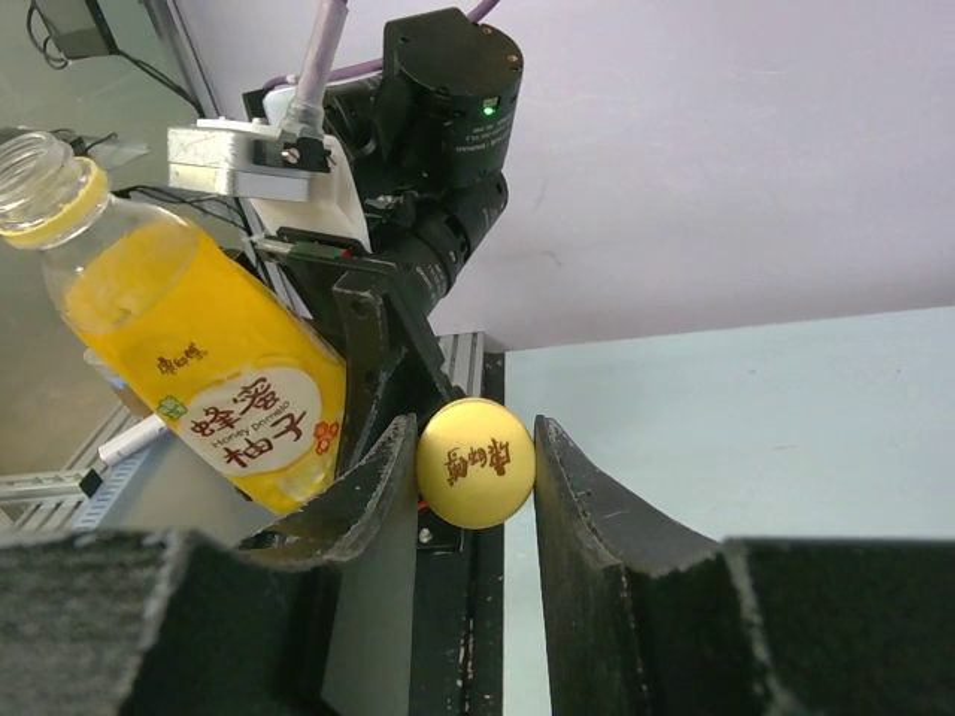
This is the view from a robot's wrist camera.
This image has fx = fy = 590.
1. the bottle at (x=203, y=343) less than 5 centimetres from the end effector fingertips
No
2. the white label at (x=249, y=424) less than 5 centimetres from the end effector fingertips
No
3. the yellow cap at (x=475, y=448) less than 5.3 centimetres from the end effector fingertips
Yes
